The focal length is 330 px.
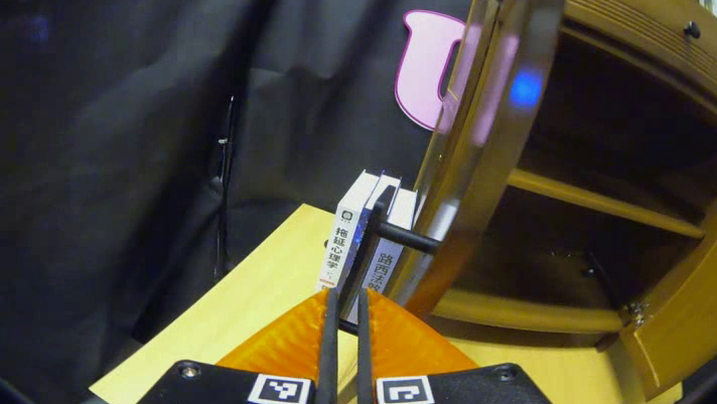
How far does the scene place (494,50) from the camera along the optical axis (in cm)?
28.0

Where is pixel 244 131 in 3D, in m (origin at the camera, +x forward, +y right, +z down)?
(0.596, -0.228, -0.153)

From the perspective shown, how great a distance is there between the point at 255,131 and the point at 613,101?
0.755 m

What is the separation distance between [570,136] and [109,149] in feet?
2.758

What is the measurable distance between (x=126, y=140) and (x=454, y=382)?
497mm

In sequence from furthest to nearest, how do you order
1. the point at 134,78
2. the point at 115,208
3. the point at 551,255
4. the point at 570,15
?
the point at 551,255, the point at 115,208, the point at 134,78, the point at 570,15

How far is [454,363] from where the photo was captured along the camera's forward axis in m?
0.092

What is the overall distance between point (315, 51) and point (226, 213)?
1.476 ft

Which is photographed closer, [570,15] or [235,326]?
[570,15]

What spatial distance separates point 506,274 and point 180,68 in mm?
728

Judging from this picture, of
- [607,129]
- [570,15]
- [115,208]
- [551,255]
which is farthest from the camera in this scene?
[551,255]

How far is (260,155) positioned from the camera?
0.640 m

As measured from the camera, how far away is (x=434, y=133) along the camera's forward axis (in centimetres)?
61.4

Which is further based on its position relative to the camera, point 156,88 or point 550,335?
point 550,335

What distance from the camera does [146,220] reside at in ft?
1.647

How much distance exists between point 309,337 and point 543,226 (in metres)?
0.764

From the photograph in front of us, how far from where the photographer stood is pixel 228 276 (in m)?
0.523

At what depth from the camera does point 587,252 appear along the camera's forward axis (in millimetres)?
694

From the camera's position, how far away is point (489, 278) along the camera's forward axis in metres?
0.592

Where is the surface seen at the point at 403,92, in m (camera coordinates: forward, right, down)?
(0.636, 0.096, -0.260)

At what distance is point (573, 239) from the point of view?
70.0 centimetres

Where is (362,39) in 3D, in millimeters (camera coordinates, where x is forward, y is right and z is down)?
(583, 8, -375)
